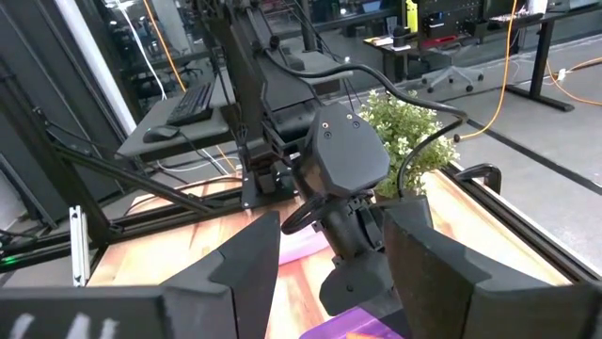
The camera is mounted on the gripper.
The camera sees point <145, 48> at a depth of 313.0 cm.
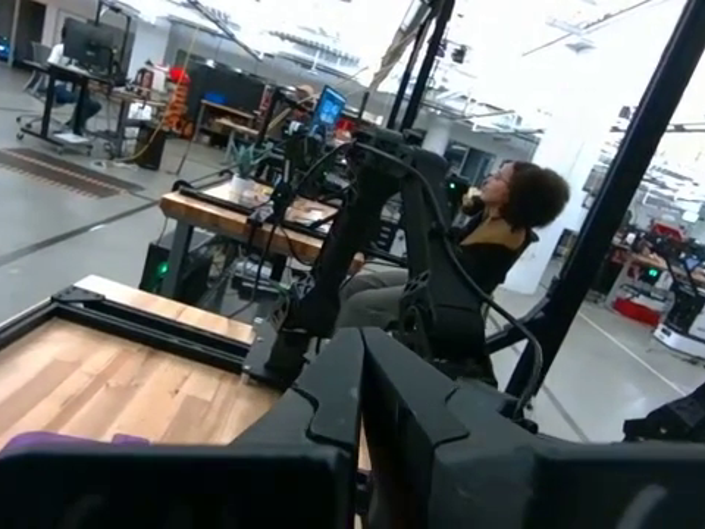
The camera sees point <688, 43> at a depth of 63.1 cm.
